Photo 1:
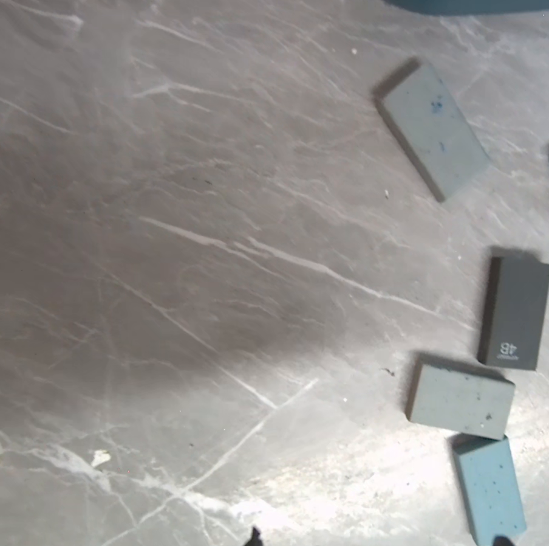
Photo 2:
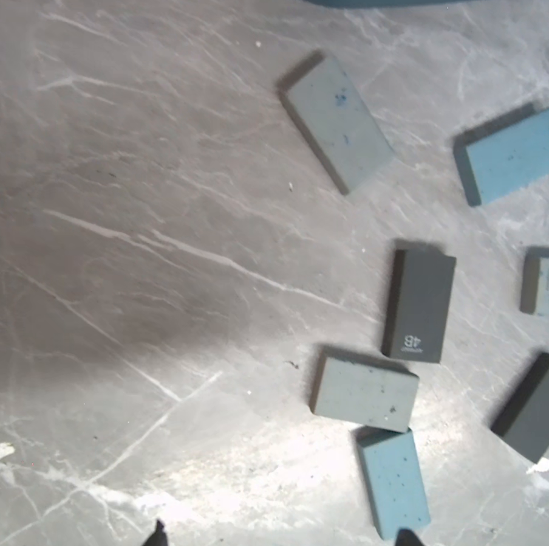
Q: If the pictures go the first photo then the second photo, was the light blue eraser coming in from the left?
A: no
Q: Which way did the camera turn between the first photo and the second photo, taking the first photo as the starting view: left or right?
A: right
